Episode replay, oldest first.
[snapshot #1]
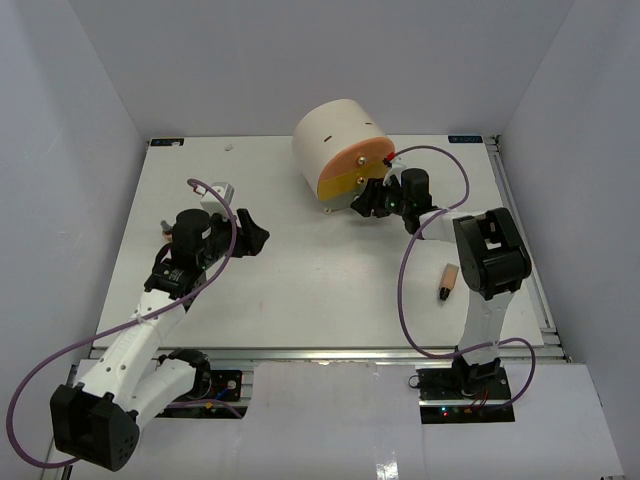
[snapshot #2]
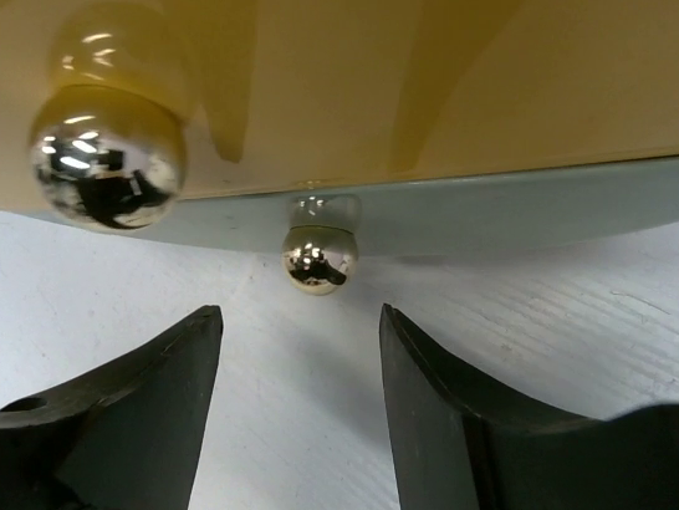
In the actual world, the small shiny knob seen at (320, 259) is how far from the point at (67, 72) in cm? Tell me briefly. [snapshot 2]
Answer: Around 8.0 centimeters.
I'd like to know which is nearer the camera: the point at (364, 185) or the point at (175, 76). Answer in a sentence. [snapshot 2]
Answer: The point at (175, 76) is closer.
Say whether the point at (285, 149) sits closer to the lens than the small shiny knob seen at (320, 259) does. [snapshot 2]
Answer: Yes.
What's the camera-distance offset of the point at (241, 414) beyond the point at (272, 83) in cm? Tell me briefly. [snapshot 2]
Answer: by 14.2 centimeters
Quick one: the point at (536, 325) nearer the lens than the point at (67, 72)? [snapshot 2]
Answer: No.
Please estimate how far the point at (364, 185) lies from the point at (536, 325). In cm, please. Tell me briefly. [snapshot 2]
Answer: roughly 10.0 centimeters
